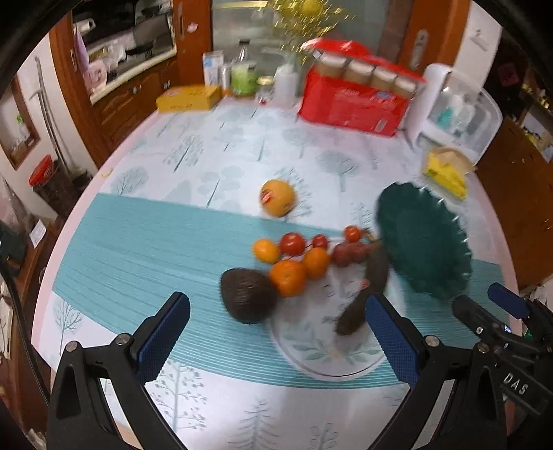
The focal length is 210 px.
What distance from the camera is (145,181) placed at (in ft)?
1.117

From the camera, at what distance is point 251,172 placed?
0.366 metres

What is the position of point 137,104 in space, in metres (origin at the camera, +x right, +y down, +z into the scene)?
(-0.986, -0.927, 1.069)

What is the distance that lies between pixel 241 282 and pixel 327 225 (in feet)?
0.553

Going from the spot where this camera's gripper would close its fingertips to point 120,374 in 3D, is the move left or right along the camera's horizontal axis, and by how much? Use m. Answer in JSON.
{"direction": "left", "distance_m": 0.052}

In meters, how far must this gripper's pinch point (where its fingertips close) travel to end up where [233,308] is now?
0.092

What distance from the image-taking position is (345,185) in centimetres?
36.7

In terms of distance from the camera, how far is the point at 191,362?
20.3 cm

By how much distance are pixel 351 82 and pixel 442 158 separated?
0.271 metres

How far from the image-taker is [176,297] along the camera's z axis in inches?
3.80

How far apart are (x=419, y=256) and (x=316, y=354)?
230 millimetres

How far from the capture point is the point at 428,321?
0.243 meters

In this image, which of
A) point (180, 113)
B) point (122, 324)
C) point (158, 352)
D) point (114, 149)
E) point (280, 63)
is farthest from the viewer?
point (114, 149)

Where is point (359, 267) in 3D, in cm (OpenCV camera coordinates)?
(12.1, 4.7, 28.4)

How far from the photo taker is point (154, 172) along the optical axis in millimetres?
354

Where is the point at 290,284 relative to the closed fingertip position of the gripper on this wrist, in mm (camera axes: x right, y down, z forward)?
(17, 21, 104)

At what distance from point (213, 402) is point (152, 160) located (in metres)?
0.438

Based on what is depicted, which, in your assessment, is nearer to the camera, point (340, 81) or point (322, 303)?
point (322, 303)

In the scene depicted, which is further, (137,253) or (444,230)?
(444,230)

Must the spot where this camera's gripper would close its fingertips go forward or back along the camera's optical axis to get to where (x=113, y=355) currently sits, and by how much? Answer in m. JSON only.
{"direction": "back", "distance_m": 0.078}

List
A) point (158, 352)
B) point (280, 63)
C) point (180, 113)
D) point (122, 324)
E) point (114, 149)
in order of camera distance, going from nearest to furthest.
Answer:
point (158, 352) → point (122, 324) → point (280, 63) → point (180, 113) → point (114, 149)

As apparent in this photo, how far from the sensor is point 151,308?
0.230m

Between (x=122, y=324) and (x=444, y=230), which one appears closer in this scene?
(x=122, y=324)

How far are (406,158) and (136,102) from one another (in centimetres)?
162.8

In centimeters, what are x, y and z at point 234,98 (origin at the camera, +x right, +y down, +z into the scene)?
(-12.3, -40.6, 53.3)

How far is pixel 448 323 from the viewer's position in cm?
23.9

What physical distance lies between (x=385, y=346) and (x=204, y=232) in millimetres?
270
